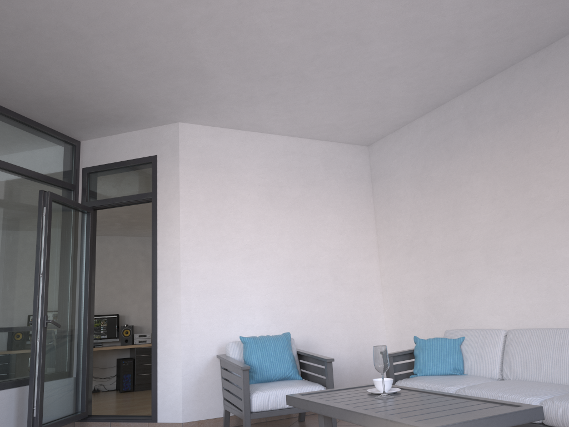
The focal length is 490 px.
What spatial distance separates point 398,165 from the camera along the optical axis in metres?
5.40

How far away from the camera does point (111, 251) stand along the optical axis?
899 cm

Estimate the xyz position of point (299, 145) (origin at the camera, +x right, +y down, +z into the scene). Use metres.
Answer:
(0.17, -0.76, 5.47)

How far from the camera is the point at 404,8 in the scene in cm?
327

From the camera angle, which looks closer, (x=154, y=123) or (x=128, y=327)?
(x=154, y=123)

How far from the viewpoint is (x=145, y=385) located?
27.1ft

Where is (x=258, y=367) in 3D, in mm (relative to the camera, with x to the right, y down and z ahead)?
(-221, 1313, 4212)

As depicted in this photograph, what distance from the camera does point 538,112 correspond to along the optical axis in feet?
12.8

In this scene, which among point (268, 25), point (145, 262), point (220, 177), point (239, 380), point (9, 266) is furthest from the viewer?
point (145, 262)

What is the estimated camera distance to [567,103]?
3.68 meters

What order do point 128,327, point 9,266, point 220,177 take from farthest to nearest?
point 128,327 → point 220,177 → point 9,266

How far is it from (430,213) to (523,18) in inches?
79.4

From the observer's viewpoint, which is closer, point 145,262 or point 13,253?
point 13,253

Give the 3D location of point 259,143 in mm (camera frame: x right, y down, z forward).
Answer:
(-263, -743, 5250)

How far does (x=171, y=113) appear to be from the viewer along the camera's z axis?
467cm

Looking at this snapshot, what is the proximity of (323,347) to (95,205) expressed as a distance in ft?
9.03

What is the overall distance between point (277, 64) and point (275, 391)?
2582mm

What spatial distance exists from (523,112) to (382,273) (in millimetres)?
2310

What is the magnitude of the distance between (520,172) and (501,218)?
16.2 inches

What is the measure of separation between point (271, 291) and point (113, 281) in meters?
4.95

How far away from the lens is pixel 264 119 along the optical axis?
4.93 meters

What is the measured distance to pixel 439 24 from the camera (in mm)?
3469
